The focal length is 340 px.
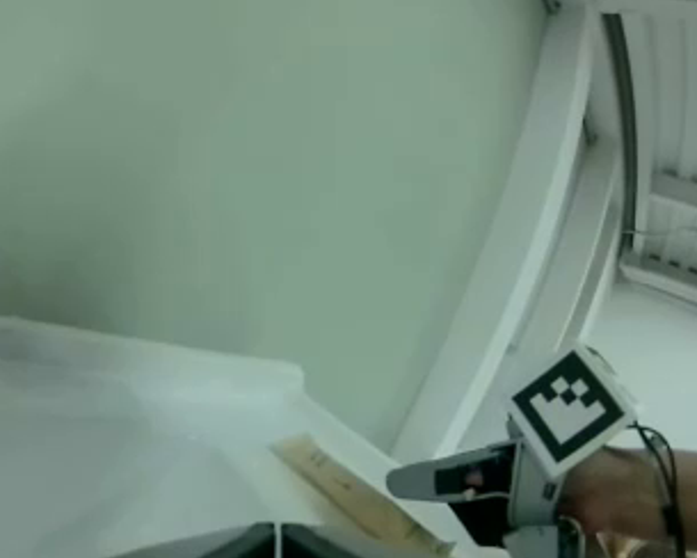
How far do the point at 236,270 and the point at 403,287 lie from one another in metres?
0.52

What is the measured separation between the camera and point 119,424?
0.890 feet

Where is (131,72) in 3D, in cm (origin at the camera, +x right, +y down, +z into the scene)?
(-27.5, -29.7, 39.3)

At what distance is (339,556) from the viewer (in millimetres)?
70

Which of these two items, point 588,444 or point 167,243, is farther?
point 167,243

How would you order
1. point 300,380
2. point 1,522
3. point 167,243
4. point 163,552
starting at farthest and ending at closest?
point 300,380, point 167,243, point 1,522, point 163,552

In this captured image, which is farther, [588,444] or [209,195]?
[209,195]

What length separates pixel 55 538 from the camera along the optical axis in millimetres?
180

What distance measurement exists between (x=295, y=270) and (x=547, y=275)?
1899mm

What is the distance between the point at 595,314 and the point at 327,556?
376.7 centimetres

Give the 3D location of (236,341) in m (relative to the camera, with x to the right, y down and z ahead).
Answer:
(-0.207, 0.114, 0.608)

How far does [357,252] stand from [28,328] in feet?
2.12

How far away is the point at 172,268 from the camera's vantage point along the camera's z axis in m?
0.49

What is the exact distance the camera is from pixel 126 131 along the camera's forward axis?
0.41 metres

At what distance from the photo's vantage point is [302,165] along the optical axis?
2.079ft

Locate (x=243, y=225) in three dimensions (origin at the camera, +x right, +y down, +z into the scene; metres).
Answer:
(-0.174, -0.095, 0.571)

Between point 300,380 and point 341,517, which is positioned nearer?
point 341,517

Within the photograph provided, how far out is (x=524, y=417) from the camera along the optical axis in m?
0.19

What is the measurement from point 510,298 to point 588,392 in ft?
3.65

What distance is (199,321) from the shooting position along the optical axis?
54.5 centimetres

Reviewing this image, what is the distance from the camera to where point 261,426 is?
0.40 metres

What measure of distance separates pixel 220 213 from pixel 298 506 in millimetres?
445

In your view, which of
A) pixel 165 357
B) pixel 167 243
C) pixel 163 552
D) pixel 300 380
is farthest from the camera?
pixel 300 380
